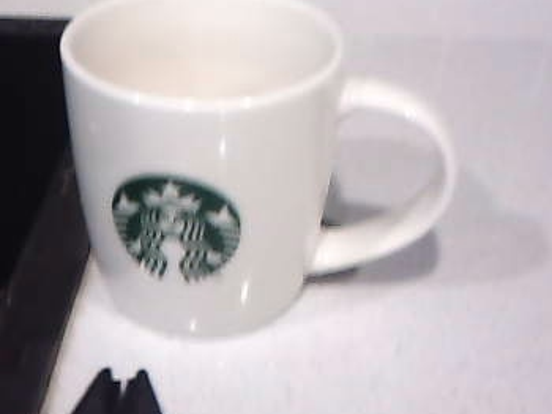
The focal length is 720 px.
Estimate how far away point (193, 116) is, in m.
0.186
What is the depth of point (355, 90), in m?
0.215
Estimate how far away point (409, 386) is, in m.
0.218
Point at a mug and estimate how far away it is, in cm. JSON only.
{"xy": [246, 149], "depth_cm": 19.2}
